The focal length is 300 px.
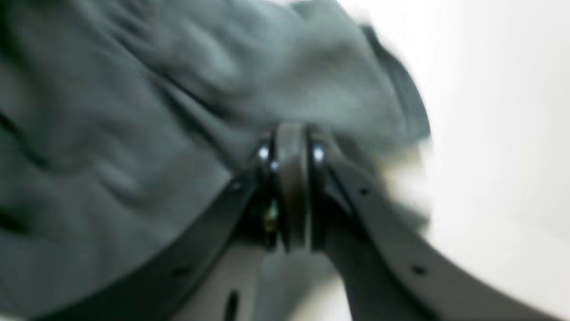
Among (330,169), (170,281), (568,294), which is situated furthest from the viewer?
(568,294)

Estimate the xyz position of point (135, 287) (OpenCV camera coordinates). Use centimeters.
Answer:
(-2.6, 2.2, 5.3)

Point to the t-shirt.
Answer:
[112, 131]

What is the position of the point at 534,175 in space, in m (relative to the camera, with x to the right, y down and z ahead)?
(0.199, 0.012, 0.229)

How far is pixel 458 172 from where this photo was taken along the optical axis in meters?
0.225

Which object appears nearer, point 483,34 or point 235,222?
point 235,222

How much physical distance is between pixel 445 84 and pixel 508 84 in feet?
0.187

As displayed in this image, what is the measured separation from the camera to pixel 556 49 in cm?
25.3

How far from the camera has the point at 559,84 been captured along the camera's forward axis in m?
0.247

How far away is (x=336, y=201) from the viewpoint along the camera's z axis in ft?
0.275

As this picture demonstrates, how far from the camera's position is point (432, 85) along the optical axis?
0.774ft

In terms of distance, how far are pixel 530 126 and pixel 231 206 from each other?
0.269 meters

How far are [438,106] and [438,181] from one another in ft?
0.195

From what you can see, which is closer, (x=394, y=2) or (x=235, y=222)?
(x=235, y=222)

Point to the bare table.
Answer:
[528,131]

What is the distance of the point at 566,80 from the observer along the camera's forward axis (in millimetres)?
248

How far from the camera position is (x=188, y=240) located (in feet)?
0.218

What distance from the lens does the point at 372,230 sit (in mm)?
67

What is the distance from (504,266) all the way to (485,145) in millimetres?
92
